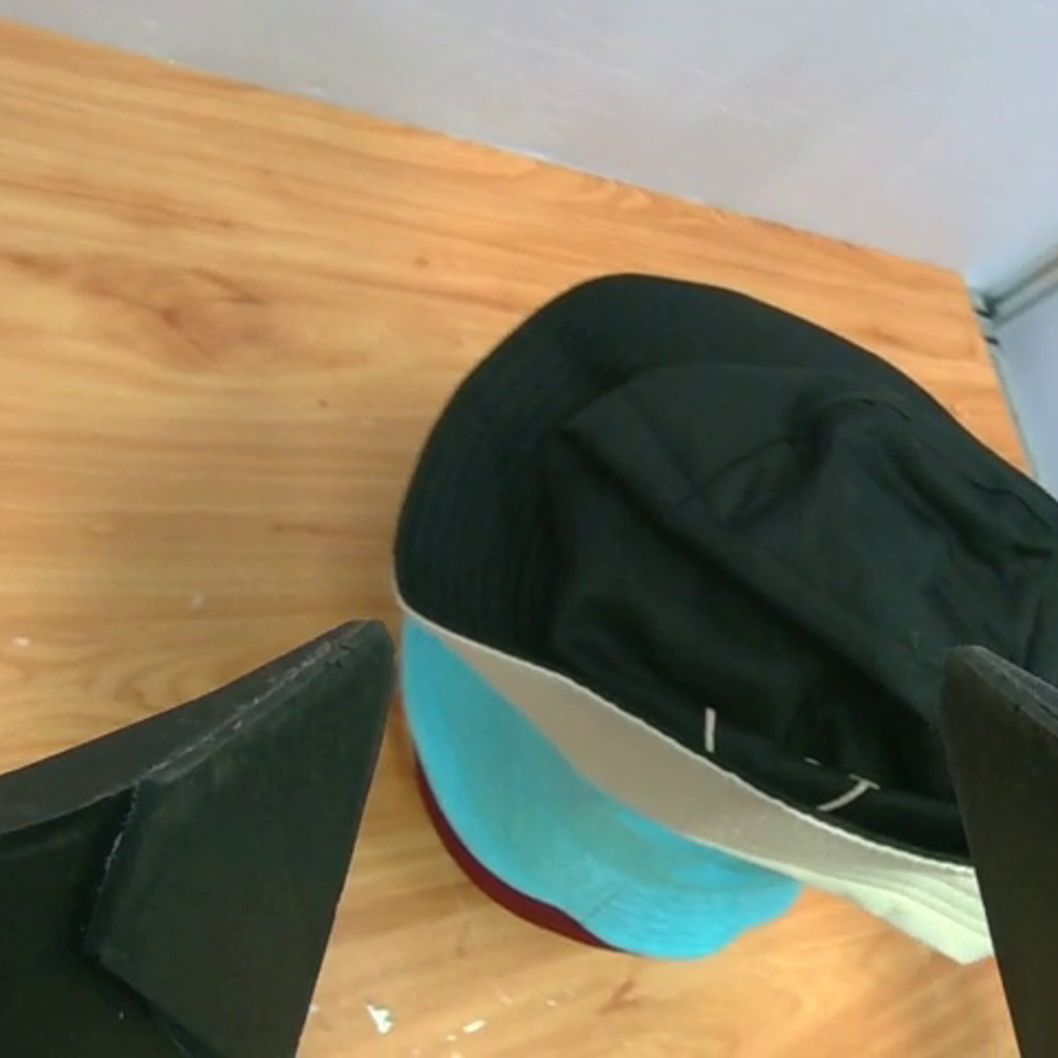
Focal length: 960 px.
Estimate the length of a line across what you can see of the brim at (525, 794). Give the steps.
Real span: about 16.2 cm
Edges: (406, 711), (732, 940)
Span in the image = sqrt((732 - 406)^2 + (940 - 711)^2) = 398 px
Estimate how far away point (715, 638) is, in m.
0.27
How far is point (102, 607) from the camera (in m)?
0.39
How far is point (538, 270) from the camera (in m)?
0.59
